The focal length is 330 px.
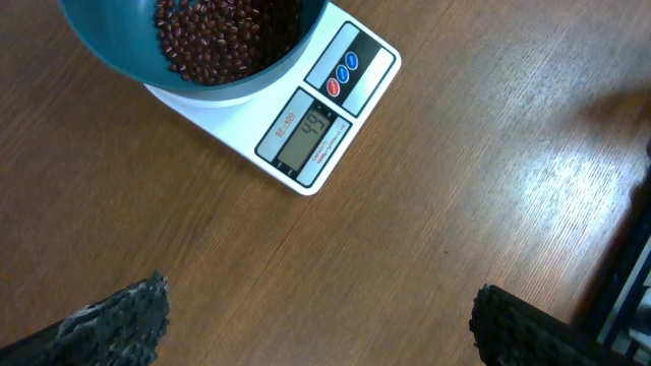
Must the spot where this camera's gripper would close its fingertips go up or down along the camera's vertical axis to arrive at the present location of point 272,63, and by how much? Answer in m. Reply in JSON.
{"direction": "up", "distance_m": 0.127}

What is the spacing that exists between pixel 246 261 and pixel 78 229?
5.74 inches

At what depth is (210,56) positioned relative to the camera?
254mm

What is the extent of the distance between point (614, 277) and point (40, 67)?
54.4 cm

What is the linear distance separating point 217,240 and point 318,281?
0.094m

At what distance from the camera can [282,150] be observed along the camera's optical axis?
0.274 metres

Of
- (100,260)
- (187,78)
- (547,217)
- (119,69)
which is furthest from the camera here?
(547,217)

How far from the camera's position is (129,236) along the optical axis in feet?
0.919

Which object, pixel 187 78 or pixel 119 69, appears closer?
pixel 119 69

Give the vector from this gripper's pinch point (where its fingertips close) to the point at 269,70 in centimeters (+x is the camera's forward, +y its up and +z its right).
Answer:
(10.0, 10.1, -3.3)

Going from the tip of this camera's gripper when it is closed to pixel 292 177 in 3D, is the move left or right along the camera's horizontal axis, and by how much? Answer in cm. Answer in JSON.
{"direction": "left", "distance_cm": 2.7}

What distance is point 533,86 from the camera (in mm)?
313

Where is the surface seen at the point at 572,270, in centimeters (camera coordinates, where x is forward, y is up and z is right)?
(29.6, -7.9, 22.3)

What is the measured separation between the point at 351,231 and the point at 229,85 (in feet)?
0.522

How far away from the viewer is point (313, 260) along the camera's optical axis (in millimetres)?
285

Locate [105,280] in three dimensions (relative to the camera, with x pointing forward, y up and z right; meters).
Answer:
(0.275, -0.081, -0.186)

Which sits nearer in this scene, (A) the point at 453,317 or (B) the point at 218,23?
(B) the point at 218,23

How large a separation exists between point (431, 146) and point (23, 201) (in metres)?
0.359

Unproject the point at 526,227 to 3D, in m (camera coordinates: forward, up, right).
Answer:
(0.298, -0.040, 0.182)

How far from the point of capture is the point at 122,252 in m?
0.278

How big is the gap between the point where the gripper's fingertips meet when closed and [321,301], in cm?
19.8

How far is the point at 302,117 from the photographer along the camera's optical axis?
27.8 cm

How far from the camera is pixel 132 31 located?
0.242 metres

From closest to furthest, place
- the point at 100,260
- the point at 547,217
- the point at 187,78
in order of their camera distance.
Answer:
the point at 187,78
the point at 100,260
the point at 547,217

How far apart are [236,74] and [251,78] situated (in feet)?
0.230

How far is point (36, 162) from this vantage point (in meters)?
0.283

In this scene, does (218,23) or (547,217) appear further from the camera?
(547,217)
